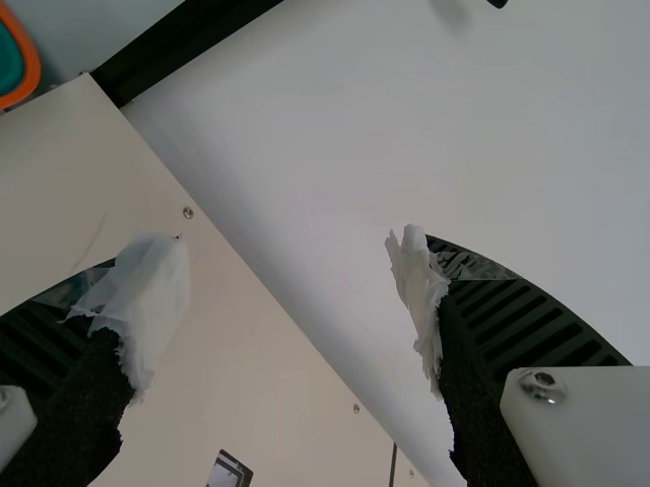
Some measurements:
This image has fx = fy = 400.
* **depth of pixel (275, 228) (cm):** 52
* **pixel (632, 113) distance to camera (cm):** 35
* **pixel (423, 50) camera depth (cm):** 35
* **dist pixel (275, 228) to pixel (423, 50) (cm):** 28
